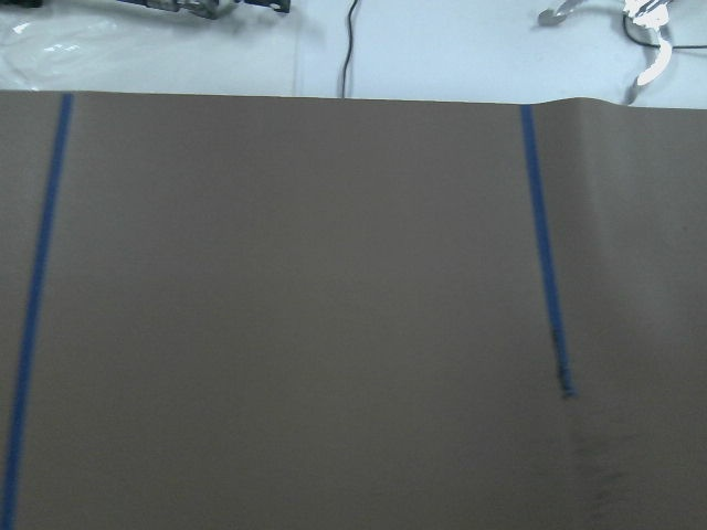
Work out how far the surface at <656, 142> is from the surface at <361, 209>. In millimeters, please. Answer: Approximately 266 mm
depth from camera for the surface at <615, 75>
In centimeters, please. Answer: Approximately 59.0 cm
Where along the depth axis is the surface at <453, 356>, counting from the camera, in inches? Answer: Approximately 15.4 in
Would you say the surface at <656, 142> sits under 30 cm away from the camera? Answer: No
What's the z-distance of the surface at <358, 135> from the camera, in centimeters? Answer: Approximately 44.5 cm
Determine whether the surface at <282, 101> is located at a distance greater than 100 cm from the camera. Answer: No
